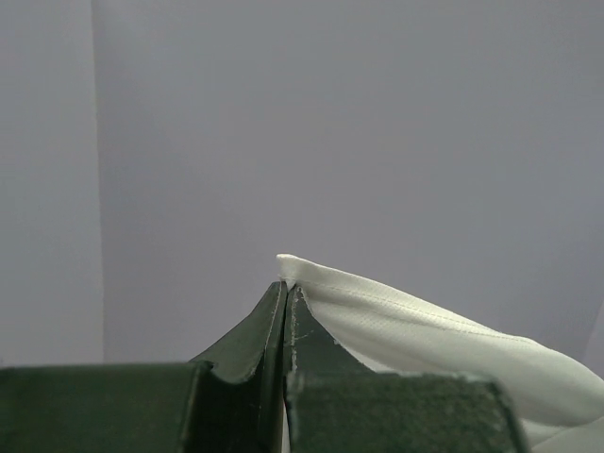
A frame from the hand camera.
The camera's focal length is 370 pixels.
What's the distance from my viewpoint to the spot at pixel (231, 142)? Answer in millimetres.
It's 695 mm away.
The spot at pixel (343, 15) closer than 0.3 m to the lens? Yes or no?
No
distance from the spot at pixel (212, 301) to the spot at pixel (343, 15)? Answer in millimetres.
Just about 613 mm.
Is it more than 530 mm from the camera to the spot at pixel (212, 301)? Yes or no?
Yes
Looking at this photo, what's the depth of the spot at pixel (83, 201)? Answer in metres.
Roughly 0.642 m.
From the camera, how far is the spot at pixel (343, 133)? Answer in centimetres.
It's roughly 71.6 cm from the lens.
